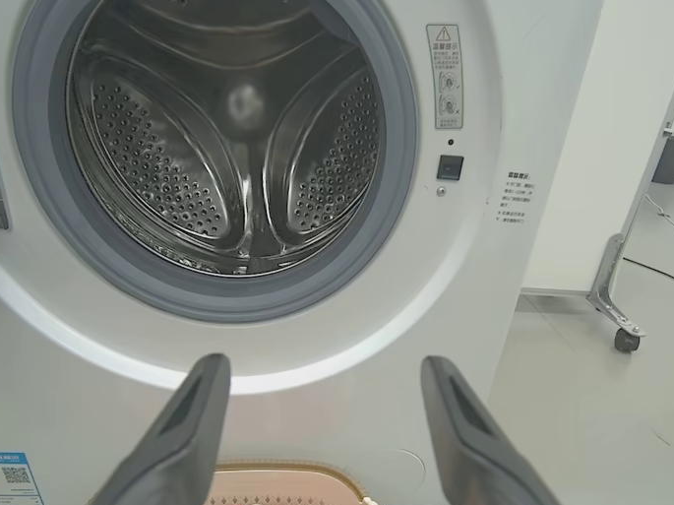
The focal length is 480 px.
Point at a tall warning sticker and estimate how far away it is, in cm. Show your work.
Location: (444, 74)
Opposite edges: (442, 24), (451, 128)
Span in the image = √((451 − 442)² + (128 − 24)²) = 104 px
Physical span ≈ 8.1 cm
Distance = focal length × physical span / span in the image = 480 × 8.1 / 104 = 37.4 cm
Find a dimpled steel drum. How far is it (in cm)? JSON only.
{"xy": [225, 132], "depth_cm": 72.0}
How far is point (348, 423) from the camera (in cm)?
56.8
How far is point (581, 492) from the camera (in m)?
0.787
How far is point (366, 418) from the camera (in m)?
0.568
